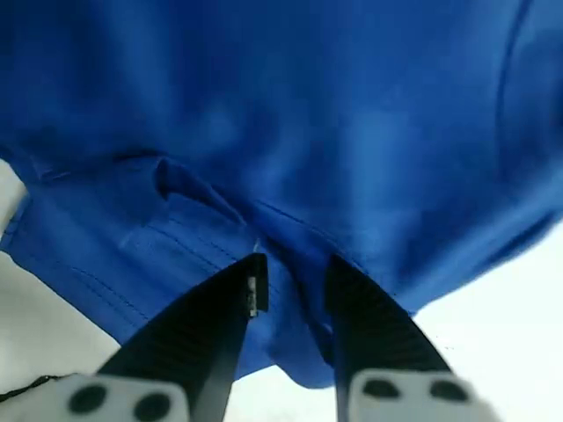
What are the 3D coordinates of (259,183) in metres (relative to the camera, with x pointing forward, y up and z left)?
(0.132, 0.009, 0.010)

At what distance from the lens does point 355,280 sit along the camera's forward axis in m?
0.12

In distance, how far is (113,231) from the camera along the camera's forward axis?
0.469 ft

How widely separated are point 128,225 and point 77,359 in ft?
0.26

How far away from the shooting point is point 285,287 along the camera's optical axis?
144 mm

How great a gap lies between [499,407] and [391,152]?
130 millimetres

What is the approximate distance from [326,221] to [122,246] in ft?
0.25

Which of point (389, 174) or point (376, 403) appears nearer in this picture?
point (376, 403)

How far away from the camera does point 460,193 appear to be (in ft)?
0.41

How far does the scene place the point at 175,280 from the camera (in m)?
0.15

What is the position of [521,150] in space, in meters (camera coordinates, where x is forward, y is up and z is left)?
(0.117, 0.018, -0.068)

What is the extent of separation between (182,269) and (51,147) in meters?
0.06

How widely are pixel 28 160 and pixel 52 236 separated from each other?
29 millimetres

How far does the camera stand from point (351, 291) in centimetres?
11.4

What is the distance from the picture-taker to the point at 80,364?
0.587ft

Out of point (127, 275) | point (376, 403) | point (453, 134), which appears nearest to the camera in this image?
point (376, 403)

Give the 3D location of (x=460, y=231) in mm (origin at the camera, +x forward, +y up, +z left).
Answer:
(127, -6, -55)

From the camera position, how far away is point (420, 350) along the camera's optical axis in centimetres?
8.9

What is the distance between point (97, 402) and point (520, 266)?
5.30 inches

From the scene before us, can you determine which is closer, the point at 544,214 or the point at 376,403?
the point at 376,403

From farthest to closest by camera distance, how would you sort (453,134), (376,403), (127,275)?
1. (127,275)
2. (453,134)
3. (376,403)

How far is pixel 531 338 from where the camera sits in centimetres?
15.3
